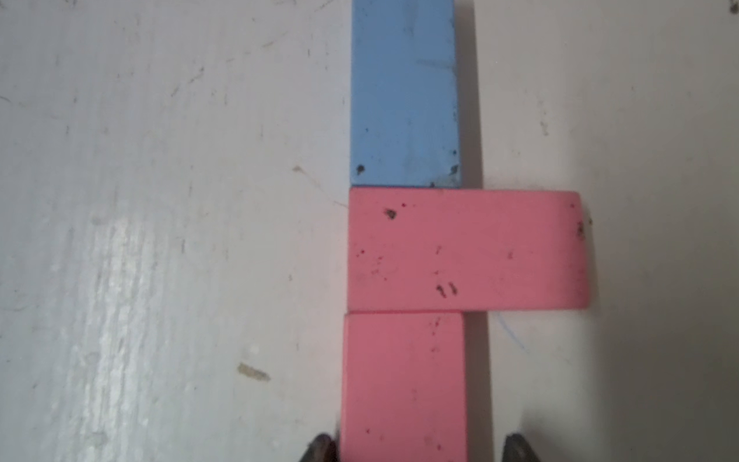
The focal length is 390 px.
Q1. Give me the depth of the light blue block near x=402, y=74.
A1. About 4.0 in

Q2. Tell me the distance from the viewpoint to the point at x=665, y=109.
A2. About 4.4 in

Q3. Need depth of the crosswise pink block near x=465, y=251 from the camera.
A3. About 3.6 in

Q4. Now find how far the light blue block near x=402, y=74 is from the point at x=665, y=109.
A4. About 3.3 in

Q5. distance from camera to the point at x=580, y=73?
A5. About 4.5 in

